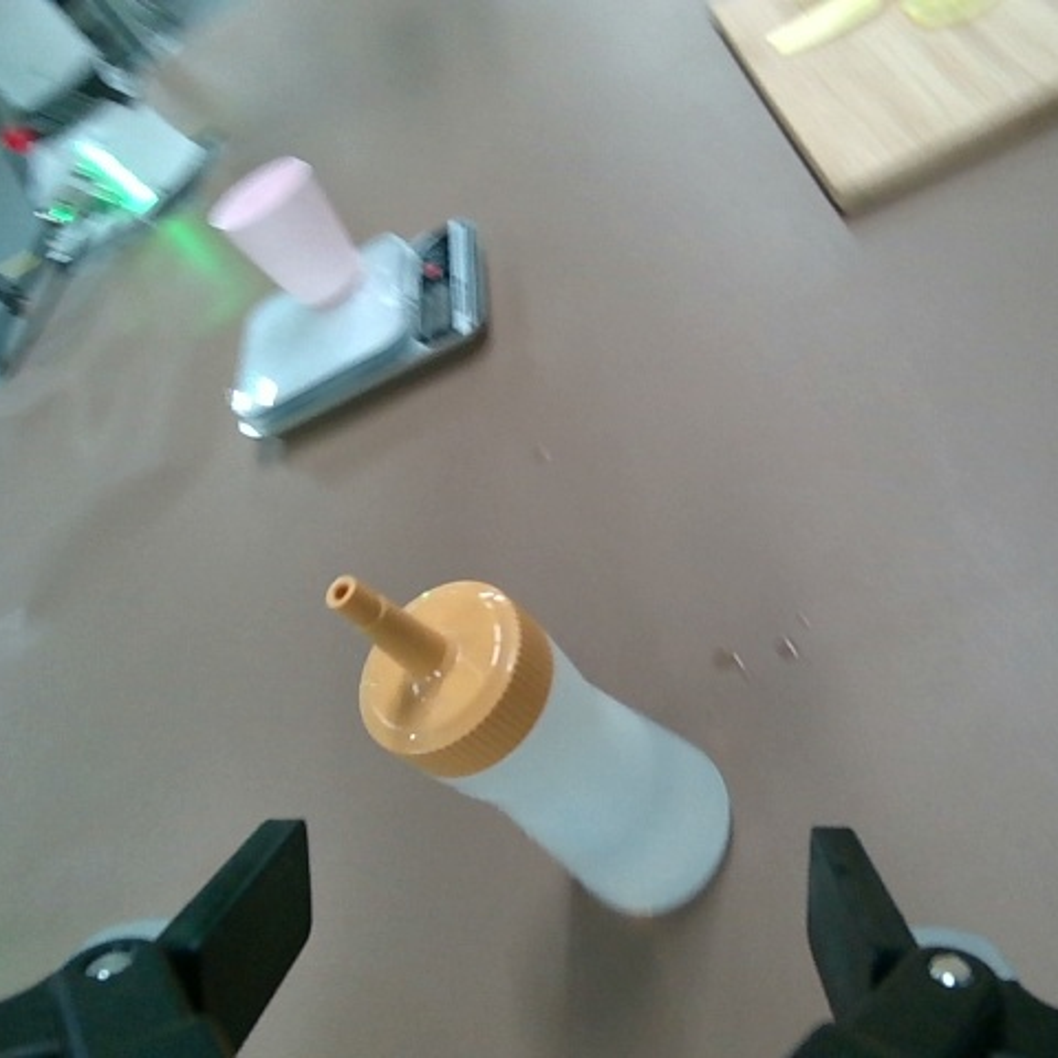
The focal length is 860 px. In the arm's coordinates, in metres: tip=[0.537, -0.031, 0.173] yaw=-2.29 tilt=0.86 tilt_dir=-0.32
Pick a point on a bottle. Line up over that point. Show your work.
Bottle: pixel (468, 693)
Where the gripper would land: (805, 990)
Gap right in the picture ≈ -0.040 m
Gap up in the picture ≈ 0.049 m
Picture right, in the arm's axes = (cos(yaw), sin(yaw)) = (cos(-2.29), sin(-2.29)) = (-0.659, -0.752)
Picture up, in the arm's axes = (-sin(yaw), cos(yaw)) = (0.752, -0.659)
Move = gap right * picture right + gap up * picture up = -0.040 * (-0.659, -0.752) + 0.049 * (0.752, -0.659) = (0.063, -0.002) m
New position = tip + move = (0.537, -0.031) + (0.063, -0.002) = (0.600, -0.033) m
Distance to move = sqrt(0.063^2 + (-0.002)^2) = 0.063 m
Lined up before the move (within 0.02 m)? 0.063 >= 0.02, so no
